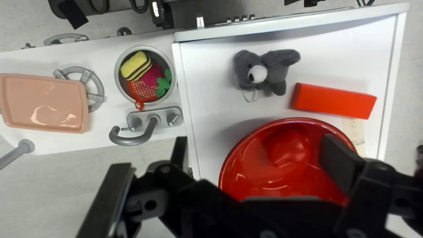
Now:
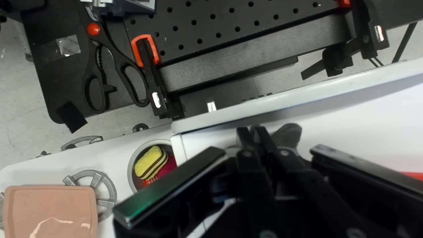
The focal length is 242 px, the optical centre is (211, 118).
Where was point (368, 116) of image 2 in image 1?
[313, 46]
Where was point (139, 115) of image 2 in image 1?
[119, 18]
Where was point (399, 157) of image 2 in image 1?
[326, 77]
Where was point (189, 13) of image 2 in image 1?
out of view
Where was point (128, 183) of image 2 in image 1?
[115, 82]
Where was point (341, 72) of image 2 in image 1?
[316, 4]
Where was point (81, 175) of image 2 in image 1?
[70, 70]
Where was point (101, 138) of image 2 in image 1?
[86, 38]
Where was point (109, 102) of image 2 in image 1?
[109, 4]
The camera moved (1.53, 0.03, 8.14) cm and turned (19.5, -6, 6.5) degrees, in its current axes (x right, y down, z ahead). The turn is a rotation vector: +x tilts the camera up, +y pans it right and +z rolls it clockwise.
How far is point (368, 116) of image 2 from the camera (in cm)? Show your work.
Match in image 1: (313, 46)
Lens distortion: small
With the camera's turn undone = (313, 46) rotated by (-19.5, 6, -6.5) degrees = (334, 117)
Parallax in x = 334 - 368 = -34 px
Pixels from centre = 334 - 211 = 123 px
Depth = (focal length × move right - pixels from centre × move ahead) / parallax = (242 × 1.53 - 123 × 8.14) / (-34) = (370.26 - 1001.22) / (-34) = -630.96 / (-34) = 18.6 cm
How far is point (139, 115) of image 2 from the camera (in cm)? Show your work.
Match in image 1: (119, 18)
Lens distortion: small
With the camera's turn undone = (119, 18) rotated by (-19.5, 6, -6.5) degrees = (147, 115)
Parallax in x = 147 - 139 = 8 px, too small to triangulate
Depth by eye ≈ 103.7 cm
